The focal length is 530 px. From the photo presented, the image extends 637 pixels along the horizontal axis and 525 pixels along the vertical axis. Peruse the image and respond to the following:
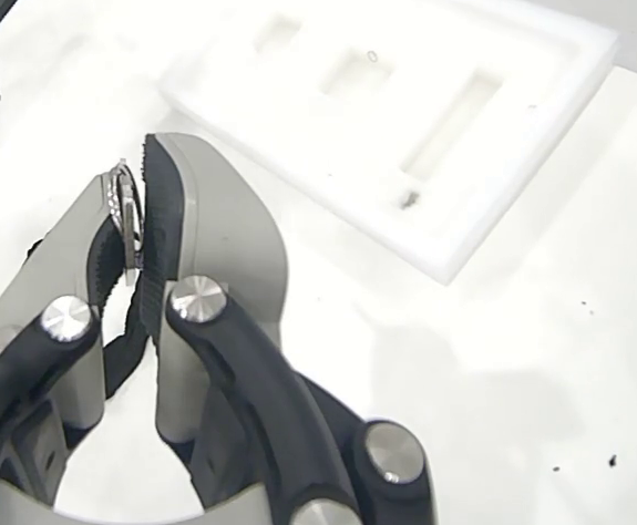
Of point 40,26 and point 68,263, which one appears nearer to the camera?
point 68,263

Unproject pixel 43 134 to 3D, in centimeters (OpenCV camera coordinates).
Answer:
(-32.0, -14.6, 55.9)

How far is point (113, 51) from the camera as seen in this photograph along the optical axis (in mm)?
562

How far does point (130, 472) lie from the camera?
1.456ft

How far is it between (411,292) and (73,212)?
0.350m

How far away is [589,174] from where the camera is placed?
0.424m

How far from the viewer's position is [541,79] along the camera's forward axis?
41.0 cm

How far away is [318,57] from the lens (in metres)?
0.462

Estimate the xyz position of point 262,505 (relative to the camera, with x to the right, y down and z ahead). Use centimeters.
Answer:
(-0.7, 2.9, 6.9)

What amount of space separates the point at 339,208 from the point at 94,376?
347 millimetres

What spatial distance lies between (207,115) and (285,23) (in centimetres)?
11.5

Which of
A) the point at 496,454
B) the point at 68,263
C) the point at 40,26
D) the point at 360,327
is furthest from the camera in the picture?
the point at 40,26

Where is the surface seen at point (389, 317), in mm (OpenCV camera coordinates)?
(48, 39, 432)

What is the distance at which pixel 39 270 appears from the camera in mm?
90

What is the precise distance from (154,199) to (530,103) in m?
0.366

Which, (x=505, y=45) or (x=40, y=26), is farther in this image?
(x=40, y=26)

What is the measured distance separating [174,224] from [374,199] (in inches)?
12.95

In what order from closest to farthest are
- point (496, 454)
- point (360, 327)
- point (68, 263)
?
point (68, 263) → point (496, 454) → point (360, 327)

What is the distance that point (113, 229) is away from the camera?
0.338 ft

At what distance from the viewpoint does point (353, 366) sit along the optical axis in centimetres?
42.9

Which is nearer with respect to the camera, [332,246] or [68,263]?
[68,263]

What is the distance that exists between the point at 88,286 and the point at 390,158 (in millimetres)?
358

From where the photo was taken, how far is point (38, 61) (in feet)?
1.949
